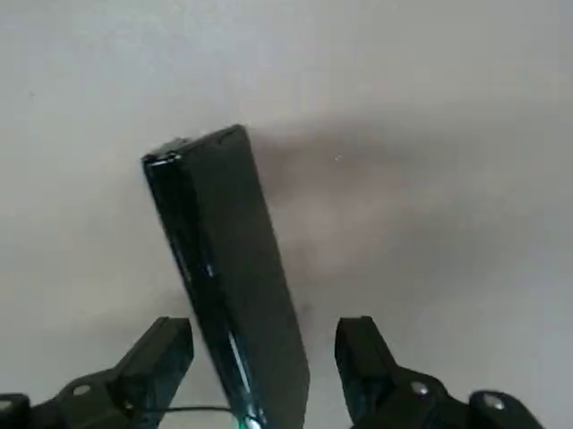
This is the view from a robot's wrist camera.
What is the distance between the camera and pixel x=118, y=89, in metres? 0.16 m.
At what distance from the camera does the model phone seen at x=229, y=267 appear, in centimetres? 13 cm.
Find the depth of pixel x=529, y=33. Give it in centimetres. 15 cm.
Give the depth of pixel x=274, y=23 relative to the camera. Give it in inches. 6 in.
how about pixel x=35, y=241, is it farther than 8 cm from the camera Yes.
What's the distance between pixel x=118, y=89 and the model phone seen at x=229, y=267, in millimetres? 102 mm.
